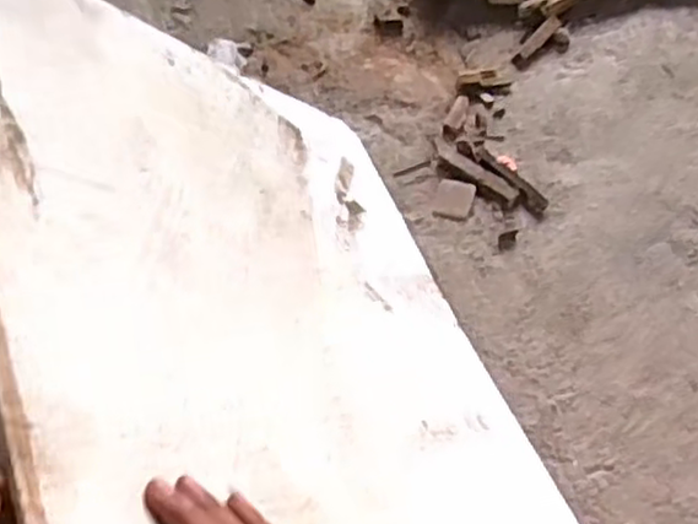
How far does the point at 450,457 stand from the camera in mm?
691

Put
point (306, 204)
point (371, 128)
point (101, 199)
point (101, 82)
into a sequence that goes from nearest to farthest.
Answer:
point (101, 199) < point (101, 82) < point (306, 204) < point (371, 128)

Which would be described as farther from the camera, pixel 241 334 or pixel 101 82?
pixel 101 82

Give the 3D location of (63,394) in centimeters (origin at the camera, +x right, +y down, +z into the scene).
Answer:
(-14.4, 6.7, 43.7)

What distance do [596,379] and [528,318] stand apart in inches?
3.71

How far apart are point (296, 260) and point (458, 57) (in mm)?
527

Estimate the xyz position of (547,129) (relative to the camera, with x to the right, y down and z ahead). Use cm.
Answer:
(24.3, -16.2, 107.3)

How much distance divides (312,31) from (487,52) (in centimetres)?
23.4

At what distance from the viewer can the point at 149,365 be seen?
50.5 cm

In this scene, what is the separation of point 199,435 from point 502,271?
0.542 m

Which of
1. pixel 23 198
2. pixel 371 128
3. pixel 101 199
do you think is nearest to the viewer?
pixel 23 198

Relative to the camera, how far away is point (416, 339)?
0.800 metres

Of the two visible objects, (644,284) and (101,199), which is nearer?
(101,199)

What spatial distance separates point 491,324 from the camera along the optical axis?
91.8 cm

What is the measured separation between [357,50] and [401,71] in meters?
0.071

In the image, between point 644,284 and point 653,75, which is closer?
point 644,284

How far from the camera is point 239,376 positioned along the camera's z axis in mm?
555

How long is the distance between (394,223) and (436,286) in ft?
0.281

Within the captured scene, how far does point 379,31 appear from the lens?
1.168m

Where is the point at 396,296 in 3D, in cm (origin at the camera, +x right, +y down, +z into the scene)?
(4.6, 3.3, 83.4)

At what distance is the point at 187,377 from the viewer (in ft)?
1.711

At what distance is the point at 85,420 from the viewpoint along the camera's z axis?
0.437 meters

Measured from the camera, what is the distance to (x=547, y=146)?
1.058 metres
